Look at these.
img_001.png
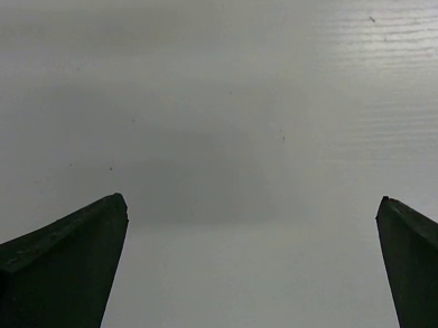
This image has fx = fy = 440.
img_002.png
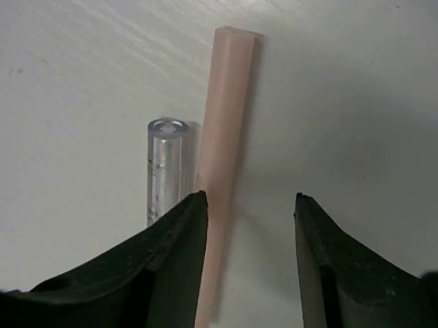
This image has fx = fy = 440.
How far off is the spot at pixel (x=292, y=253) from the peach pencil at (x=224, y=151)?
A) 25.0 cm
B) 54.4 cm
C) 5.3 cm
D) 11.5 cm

C

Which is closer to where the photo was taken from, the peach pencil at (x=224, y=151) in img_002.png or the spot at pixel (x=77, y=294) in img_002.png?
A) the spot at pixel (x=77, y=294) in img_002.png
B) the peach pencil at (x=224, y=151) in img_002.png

A

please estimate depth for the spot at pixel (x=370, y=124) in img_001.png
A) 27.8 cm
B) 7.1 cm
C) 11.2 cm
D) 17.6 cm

A

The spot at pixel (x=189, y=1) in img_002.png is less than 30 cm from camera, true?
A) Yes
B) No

A

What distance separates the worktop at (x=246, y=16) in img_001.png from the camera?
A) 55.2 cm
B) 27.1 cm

B

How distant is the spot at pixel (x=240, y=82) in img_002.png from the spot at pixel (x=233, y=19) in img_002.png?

2.0 cm.

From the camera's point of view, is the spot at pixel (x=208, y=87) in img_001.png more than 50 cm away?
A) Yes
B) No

B

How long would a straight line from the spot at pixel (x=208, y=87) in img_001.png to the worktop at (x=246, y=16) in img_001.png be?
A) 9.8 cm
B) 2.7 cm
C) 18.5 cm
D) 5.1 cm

D

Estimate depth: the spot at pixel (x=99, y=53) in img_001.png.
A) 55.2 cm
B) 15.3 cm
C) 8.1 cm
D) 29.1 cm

D

